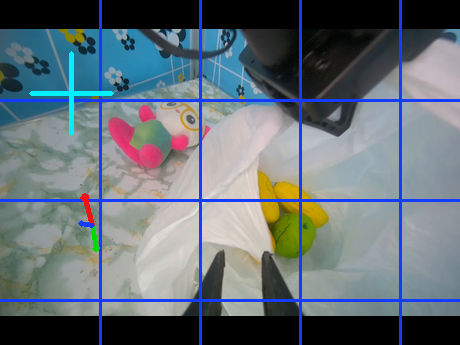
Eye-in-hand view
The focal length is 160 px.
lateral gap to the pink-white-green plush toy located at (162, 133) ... Left: 16.4 cm.
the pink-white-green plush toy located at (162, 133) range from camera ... 33.2 cm.
